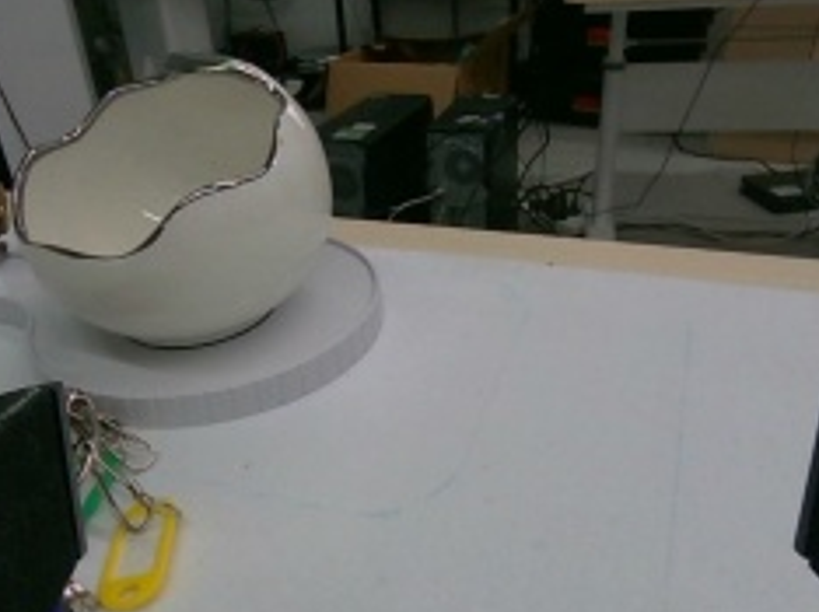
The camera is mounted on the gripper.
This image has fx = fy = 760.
* **straight-line distance the white bowl located at x=218, y=152 to the yellow tag located at x=127, y=592:** 0.21 metres.
* **the white bowl located at x=218, y=152 - width:** 0.12 metres.
* **proximity winner the white bowl located at x=218, y=152 vs the yellow tag located at x=127, y=592:** The yellow tag.
